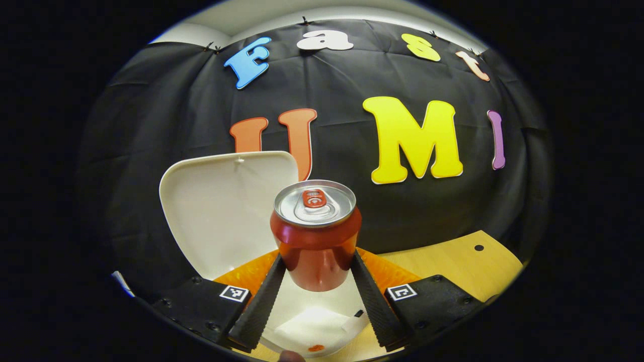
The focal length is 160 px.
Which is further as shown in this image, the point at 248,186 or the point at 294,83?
the point at 294,83

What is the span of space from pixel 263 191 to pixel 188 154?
0.53m

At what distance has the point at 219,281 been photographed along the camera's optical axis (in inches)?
3.00

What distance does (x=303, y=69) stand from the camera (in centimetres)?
40.7

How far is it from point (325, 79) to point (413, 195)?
0.50 metres

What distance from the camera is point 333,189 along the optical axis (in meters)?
0.11

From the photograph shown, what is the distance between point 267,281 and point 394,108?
0.51m

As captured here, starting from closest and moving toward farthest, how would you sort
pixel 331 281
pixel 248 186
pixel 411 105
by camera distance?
pixel 331 281 → pixel 248 186 → pixel 411 105

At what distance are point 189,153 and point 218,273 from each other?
0.56 m

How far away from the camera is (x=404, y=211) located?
44.8cm

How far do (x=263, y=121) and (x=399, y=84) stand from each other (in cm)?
46.2

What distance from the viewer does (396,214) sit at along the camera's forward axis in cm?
45.6

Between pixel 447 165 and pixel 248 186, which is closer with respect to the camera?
pixel 248 186

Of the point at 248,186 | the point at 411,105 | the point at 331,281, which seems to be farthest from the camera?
the point at 411,105

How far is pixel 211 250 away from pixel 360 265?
0.548ft

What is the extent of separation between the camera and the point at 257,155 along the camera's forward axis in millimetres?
184

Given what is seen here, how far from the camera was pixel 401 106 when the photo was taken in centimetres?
38.1

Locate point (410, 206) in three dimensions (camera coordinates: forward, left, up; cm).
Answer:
(44.1, -28.0, -7.1)

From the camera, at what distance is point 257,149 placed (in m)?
0.47

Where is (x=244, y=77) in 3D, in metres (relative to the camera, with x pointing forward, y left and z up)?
(0.431, 0.293, 0.479)

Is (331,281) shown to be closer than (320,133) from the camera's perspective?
Yes

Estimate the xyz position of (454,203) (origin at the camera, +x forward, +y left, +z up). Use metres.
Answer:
(0.409, -0.460, -0.068)

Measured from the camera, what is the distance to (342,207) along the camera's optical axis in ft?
0.31
